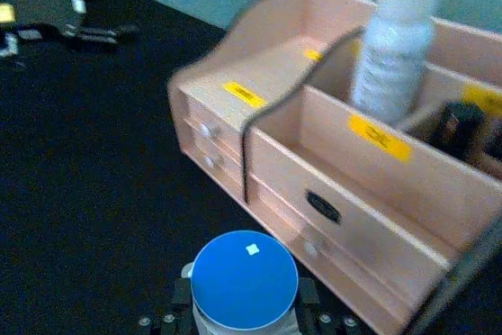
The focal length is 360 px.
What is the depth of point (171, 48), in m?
0.605
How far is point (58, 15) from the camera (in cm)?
36.8
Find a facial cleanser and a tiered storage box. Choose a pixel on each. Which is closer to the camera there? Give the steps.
Facial cleanser: pixel (397, 44), depth: about 22.2 cm
Tiered storage box: pixel (365, 189), depth: about 28.2 cm
Compare the depths: 22.2 < 28.2
Answer: facial cleanser
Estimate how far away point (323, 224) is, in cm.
25.2
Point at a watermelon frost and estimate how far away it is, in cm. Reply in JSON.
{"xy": [243, 279], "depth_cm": 15.1}
